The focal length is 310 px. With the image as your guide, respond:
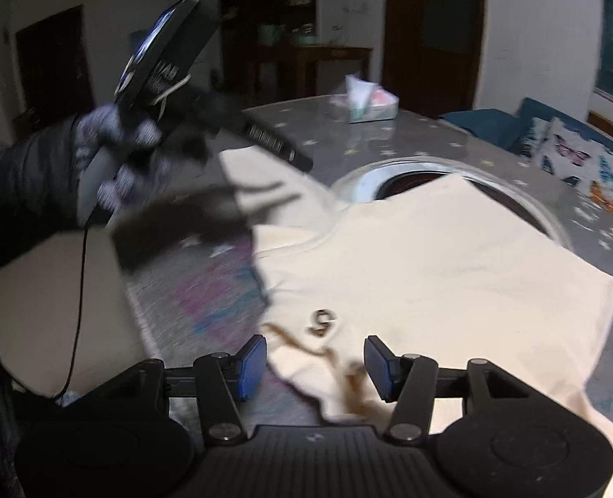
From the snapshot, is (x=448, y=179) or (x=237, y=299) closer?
(x=237, y=299)

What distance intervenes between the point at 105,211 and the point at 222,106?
0.124 meters

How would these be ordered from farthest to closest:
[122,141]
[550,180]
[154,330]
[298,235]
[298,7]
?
[298,7], [550,180], [298,235], [154,330], [122,141]

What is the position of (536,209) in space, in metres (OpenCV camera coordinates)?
(0.331, -0.063, 0.353)

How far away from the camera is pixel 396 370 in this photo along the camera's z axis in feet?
0.307

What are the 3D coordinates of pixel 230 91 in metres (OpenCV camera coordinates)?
(-1.100, -2.288, 3.948)

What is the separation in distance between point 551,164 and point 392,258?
139.7 cm

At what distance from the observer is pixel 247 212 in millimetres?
330

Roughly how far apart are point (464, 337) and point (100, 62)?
15.542ft

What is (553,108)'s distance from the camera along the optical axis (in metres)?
1.201

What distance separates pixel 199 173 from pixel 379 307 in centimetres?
32.3

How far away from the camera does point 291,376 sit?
0.584 feet

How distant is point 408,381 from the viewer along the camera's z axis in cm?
7.6

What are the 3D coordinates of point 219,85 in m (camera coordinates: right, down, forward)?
(-1.292, -2.422, 3.962)

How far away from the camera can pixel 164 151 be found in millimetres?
201

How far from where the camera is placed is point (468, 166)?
44.6 cm

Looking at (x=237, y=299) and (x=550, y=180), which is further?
(x=550, y=180)

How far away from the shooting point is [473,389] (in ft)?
0.220

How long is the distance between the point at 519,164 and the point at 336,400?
1.857 ft

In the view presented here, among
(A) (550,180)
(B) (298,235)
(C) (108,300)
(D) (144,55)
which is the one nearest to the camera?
(D) (144,55)

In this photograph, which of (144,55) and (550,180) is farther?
(550,180)

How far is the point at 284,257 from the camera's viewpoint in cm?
25.4

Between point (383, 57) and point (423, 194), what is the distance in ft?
7.718
